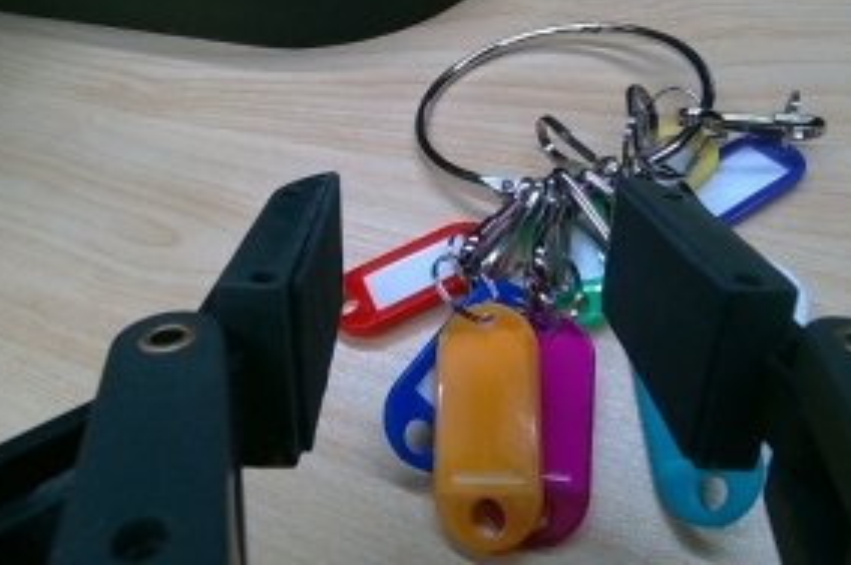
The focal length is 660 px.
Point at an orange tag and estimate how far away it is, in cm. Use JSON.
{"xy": [488, 464], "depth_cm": 12.6}
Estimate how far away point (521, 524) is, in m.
0.122
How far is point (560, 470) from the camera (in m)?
0.127
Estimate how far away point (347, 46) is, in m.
0.250
